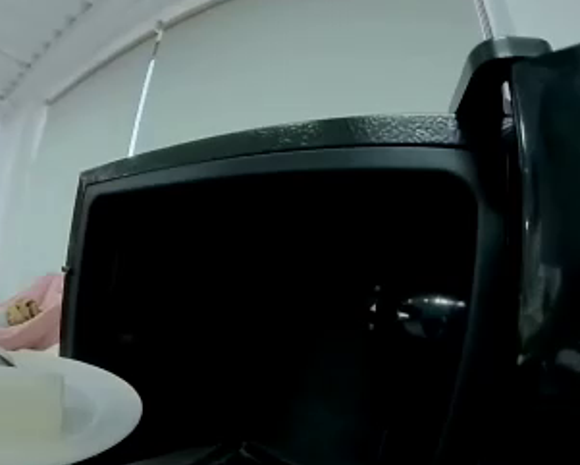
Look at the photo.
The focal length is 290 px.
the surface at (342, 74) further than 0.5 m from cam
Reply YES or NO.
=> YES.
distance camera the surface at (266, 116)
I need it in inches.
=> Estimated at 47.5 in.
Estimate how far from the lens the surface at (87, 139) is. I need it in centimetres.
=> It's 180.0 cm away.
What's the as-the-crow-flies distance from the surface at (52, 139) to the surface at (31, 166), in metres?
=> 0.399 m
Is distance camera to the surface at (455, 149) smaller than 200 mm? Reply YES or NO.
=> YES.
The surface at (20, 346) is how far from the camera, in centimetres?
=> Roughly 90.4 cm.
